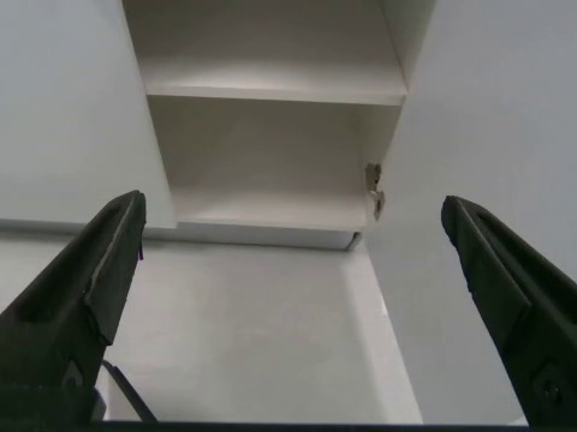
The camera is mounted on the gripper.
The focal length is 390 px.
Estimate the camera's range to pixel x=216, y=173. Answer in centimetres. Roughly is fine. Estimated at 82 cm.
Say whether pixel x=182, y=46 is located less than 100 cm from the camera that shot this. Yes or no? Yes.
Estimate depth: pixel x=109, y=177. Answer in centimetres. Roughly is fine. Depth: 67 cm.
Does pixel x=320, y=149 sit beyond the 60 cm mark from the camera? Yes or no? Yes.
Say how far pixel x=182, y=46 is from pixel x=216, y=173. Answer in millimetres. About 273 mm.
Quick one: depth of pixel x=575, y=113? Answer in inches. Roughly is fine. Its depth is about 11 in.
